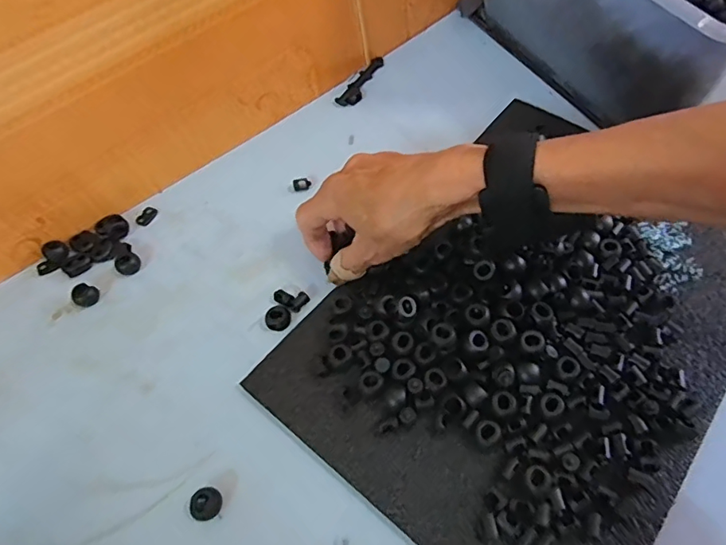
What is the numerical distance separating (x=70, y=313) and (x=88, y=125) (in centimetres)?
13.9

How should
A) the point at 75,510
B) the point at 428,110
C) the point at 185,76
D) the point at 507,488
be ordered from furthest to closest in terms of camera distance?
the point at 428,110
the point at 185,76
the point at 75,510
the point at 507,488

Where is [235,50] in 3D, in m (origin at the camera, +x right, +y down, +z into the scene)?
(-0.101, -0.177, 0.410)

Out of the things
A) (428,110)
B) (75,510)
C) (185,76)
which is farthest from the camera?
(428,110)

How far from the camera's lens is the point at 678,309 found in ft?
1.050

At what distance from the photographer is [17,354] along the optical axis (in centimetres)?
37.4

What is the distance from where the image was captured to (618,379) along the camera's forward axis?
0.295 metres

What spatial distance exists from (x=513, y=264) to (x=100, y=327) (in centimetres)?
30.0

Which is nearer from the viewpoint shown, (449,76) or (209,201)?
(209,201)

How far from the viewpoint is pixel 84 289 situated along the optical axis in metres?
0.393

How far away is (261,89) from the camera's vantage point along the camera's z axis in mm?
447

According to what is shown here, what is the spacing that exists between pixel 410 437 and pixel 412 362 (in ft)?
0.152

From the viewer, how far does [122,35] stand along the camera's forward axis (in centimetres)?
35.3

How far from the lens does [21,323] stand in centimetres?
39.0

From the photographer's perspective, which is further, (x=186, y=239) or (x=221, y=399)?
(x=186, y=239)

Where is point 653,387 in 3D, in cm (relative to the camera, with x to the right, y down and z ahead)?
(17.7, 7.0, 29.0)

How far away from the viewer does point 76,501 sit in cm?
30.9

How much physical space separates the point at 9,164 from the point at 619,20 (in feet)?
1.427

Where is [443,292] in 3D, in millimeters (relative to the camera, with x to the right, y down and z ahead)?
(56, 13, 340)

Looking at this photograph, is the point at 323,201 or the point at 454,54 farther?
the point at 454,54

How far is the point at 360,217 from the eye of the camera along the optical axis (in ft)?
1.010

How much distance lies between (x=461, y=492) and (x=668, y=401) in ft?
0.443

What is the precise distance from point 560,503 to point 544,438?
3.5 centimetres
